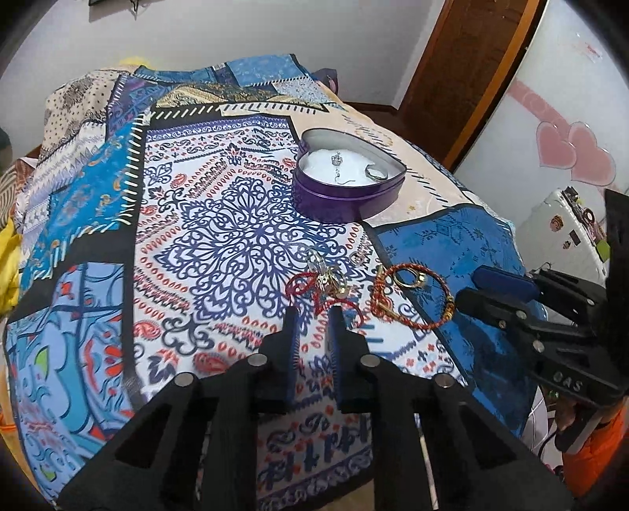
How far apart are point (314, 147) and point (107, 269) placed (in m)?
0.20

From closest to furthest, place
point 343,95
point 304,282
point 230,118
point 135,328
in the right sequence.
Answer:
point 135,328 < point 304,282 < point 230,118 < point 343,95

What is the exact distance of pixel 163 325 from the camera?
97mm

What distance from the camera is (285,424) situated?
8.6 centimetres

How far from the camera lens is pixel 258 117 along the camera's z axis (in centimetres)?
23.9

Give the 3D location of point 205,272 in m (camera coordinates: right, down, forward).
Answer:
(-0.066, 0.011, 0.136)

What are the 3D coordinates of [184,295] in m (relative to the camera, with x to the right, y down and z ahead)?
(-0.072, 0.023, 0.119)

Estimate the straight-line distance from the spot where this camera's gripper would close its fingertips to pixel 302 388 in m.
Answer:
0.04

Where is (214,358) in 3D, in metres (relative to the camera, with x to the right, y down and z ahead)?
(-0.044, 0.046, 0.092)

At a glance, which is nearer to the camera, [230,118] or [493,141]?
[230,118]

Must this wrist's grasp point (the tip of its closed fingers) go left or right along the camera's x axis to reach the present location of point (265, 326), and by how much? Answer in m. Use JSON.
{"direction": "left", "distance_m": 0.025}

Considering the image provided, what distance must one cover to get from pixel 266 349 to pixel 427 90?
7.074 ft

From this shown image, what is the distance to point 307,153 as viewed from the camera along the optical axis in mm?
198

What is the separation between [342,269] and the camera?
16.2cm

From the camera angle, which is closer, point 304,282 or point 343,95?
point 304,282

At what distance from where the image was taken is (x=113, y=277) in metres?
0.10

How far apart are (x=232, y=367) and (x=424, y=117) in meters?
2.15

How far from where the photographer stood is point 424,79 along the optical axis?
145.3cm

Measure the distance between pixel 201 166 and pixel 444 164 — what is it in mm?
1240

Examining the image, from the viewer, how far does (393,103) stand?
6.087ft

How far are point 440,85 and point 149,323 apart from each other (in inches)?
83.45

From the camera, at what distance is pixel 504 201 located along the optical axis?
2.874 ft

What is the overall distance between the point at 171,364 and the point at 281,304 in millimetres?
70

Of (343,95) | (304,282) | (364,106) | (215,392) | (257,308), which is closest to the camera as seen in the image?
(215,392)

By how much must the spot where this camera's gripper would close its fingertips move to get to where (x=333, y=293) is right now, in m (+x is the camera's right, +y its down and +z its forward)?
(0.012, -0.010, 0.018)

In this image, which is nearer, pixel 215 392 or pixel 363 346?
pixel 215 392

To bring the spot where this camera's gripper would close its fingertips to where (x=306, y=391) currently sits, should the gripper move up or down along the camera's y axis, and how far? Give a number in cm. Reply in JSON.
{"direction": "down", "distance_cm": 3.1}
